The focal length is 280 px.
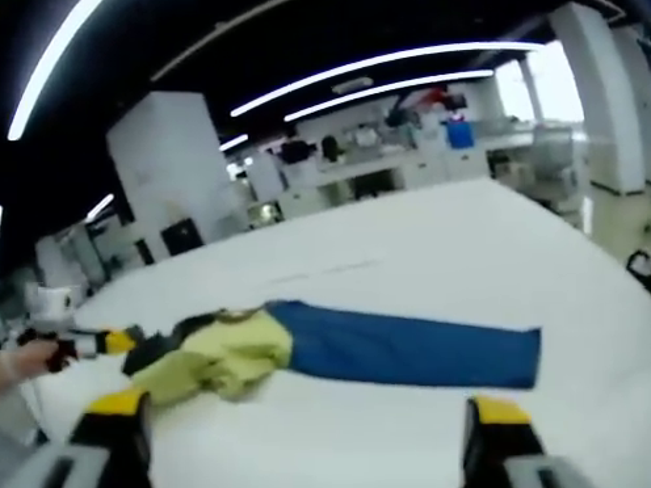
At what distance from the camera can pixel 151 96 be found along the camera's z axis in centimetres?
238.2

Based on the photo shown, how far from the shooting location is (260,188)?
272.2 cm

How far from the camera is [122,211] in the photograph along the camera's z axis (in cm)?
292.9

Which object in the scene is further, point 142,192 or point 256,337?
point 142,192

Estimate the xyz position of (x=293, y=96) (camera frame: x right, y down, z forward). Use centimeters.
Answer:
(-62.9, -323.1, 536.2)

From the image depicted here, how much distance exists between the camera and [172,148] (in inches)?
103.43

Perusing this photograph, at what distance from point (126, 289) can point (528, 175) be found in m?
3.304

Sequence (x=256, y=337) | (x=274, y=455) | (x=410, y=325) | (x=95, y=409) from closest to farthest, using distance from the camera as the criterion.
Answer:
(x=95, y=409) < (x=274, y=455) < (x=410, y=325) < (x=256, y=337)

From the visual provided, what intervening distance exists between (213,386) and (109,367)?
37.1 cm

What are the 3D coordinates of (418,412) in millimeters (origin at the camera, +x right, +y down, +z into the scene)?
(93, 158, 218)

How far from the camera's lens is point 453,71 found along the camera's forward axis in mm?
4896

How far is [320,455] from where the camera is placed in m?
0.201

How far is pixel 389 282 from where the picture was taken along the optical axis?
47.6cm

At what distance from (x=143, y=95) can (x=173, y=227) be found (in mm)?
1685

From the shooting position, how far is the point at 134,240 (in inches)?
120.06

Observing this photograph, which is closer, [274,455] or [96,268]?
[274,455]

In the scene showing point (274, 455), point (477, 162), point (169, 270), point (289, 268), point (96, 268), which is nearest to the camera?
point (274, 455)

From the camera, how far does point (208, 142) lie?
3277 mm

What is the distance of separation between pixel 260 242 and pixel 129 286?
854mm

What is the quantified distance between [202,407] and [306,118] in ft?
20.881

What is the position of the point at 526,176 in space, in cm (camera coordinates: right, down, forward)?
(196.9, -70.0, 210.9)

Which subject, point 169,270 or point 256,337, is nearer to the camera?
point 256,337

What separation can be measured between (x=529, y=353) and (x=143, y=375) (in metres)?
0.485
